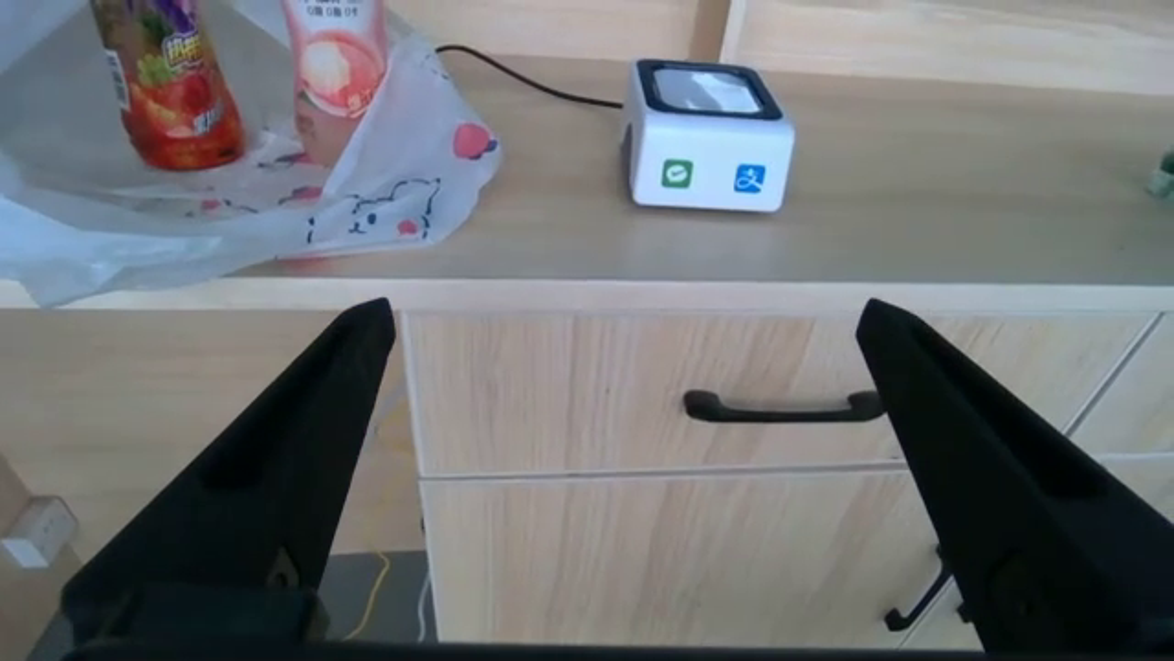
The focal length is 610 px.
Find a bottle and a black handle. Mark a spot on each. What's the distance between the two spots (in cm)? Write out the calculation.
Bottle: pixel (343, 89), depth ≈ 36.6 cm
Black handle: pixel (707, 410), depth ≈ 36.4 cm
Gap across the image ≈ 29.3 cm
Depth gap = 36.6 - 36.4 = 0.2 cm
Total distance = √(gap across the image² + depth gap²) = √(29.3² + 0.2²) = 29.3 cm
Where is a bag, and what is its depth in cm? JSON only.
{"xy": [120, 241], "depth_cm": 21.3}
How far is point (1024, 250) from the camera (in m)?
0.383
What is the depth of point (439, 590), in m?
0.476
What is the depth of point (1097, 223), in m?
0.432
